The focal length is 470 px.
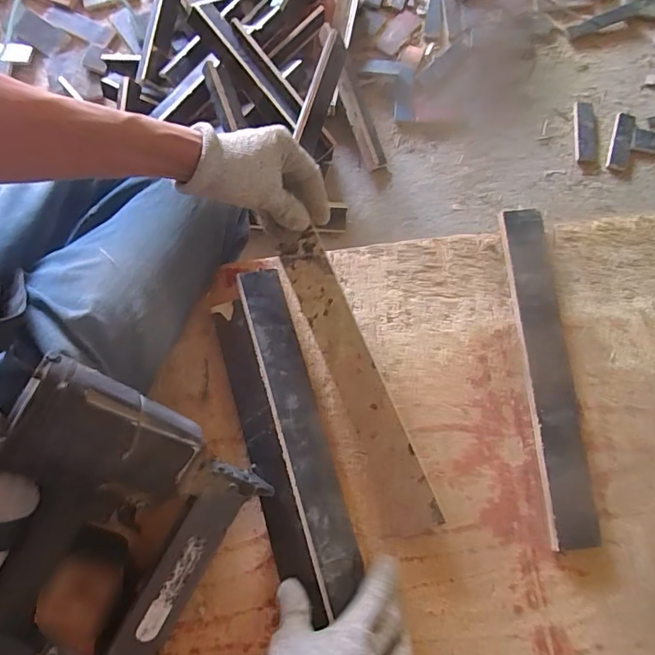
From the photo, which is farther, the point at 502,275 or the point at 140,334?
the point at 502,275

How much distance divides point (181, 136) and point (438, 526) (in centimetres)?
45.0

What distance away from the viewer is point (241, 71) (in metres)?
1.197

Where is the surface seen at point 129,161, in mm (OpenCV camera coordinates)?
(-164, -137, 388)

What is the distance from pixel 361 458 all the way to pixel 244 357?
0.172m

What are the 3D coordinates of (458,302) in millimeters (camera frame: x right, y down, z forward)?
(153, -30, 549)

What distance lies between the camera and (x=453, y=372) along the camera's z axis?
1.734ft

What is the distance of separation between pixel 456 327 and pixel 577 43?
1304 mm

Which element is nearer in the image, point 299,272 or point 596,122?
point 299,272

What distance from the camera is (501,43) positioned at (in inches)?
54.29

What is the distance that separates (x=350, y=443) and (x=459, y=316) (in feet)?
0.630

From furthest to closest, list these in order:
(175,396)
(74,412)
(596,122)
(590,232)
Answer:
(596,122) > (590,232) > (175,396) > (74,412)

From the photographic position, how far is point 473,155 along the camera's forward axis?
1313 millimetres

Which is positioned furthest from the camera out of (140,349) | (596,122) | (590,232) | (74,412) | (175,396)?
(596,122)

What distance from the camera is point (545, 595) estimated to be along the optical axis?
46.9 cm

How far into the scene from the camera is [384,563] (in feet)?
1.451

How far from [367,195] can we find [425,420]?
91.2cm

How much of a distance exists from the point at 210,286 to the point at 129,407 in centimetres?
20.0

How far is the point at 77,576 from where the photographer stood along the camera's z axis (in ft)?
1.541

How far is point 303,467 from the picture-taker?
0.479 metres

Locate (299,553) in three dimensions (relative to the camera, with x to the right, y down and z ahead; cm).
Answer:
(-2.8, 22.4, 46.4)

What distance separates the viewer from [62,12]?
1.392 meters

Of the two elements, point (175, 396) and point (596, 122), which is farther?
point (596, 122)
